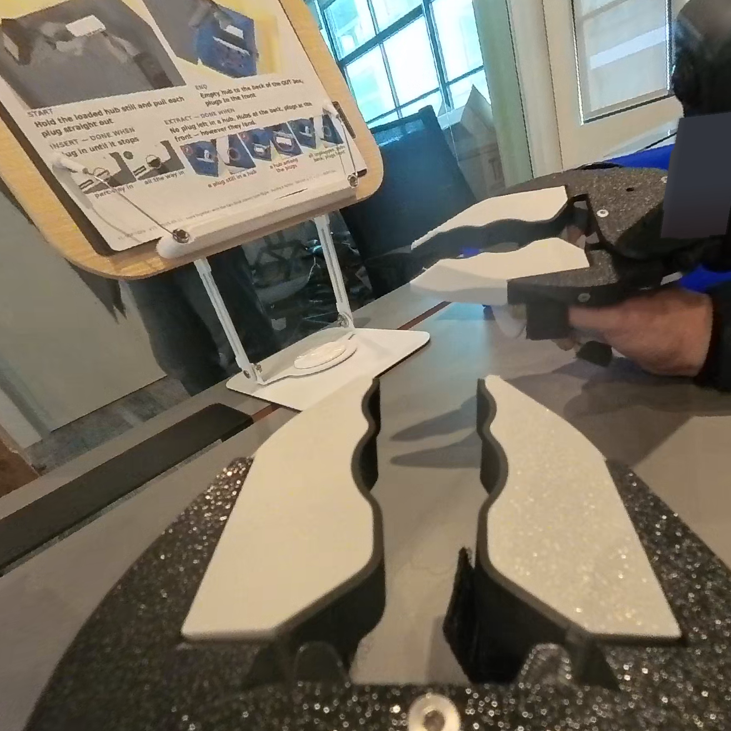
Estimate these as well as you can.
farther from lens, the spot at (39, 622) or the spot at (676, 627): The spot at (39, 622).
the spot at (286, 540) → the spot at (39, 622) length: 28.9 centimeters.
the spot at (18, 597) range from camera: 30.7 centimeters.
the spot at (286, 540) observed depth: 7.6 centimeters.
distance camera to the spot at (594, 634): 5.5 centimeters.
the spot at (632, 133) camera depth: 358.0 centimeters.
